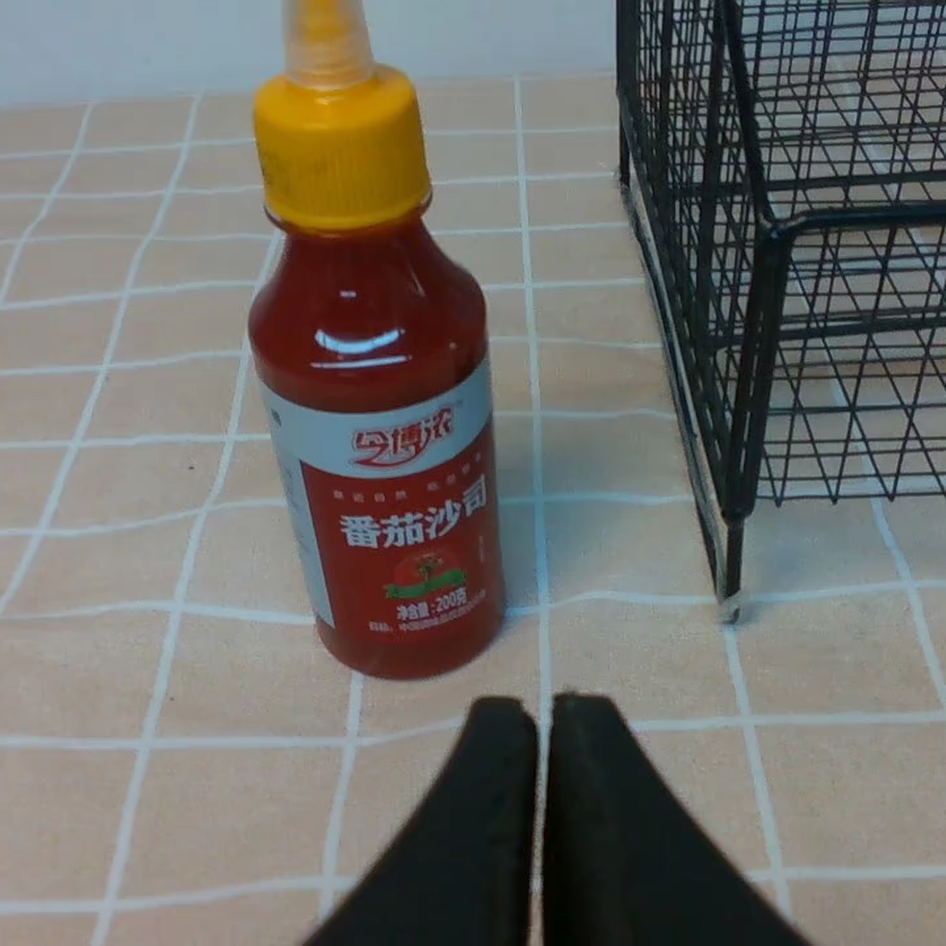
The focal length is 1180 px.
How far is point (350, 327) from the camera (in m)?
0.23
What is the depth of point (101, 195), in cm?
49.6
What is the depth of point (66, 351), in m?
0.41
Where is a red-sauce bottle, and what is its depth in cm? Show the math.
Position in the image: (369, 330)
Edge pixels: (252, 346), (486, 329)
Size in the image = √((486 − 252)² + (346 − 329)²) = 235 px
True size ≈ 4.9 cm
Depth = focal length × true size / size in the image = 1180 × 4.9 / 235 = 24.6 cm
